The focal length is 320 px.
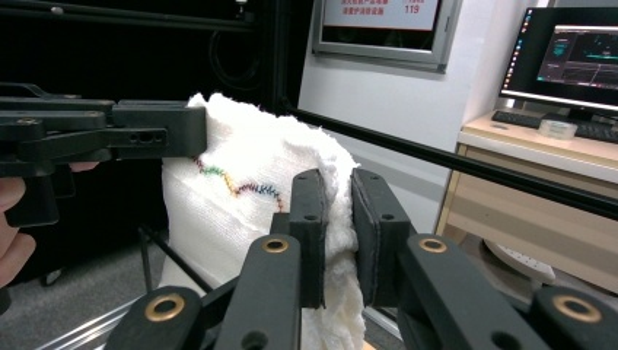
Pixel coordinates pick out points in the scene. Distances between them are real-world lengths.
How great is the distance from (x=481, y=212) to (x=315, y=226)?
1327 millimetres

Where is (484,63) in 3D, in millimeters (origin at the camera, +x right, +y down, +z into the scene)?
(627, -396, 1118)

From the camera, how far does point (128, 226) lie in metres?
1.462

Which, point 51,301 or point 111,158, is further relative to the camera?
point 51,301

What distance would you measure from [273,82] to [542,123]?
100.5 centimetres

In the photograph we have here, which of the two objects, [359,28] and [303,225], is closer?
[303,225]

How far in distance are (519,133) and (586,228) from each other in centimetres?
36.5

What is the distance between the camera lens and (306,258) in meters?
0.077

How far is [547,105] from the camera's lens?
1.336m

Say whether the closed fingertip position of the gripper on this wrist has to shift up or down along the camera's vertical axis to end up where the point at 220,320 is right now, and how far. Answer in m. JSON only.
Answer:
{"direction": "down", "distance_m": 0.023}

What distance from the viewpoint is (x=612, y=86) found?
3.794 feet

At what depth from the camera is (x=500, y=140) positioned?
3.514ft

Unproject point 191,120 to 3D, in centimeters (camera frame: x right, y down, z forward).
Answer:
(-5.5, -2.6, 14.9)

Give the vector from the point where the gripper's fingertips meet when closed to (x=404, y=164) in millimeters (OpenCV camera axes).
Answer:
(400, -52, 1235)

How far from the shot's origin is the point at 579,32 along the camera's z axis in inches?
46.50

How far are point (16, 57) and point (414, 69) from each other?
1262 millimetres

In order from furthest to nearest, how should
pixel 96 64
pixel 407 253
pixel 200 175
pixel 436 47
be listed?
pixel 436 47 → pixel 96 64 → pixel 200 175 → pixel 407 253

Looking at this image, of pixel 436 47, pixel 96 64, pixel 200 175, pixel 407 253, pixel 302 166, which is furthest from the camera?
pixel 436 47

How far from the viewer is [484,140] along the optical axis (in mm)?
1100

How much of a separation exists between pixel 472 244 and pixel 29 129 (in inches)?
76.09

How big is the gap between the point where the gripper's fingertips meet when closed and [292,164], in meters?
0.027

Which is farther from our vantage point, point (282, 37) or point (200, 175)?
point (282, 37)

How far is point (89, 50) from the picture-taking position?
987 mm

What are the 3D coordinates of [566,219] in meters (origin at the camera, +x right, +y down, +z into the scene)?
(0.857, 0.148, 1.044)

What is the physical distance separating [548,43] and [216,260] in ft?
5.184

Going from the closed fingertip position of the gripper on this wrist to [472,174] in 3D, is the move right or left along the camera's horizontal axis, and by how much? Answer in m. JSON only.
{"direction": "right", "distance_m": 0.449}

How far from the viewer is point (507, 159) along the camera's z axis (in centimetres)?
107.5
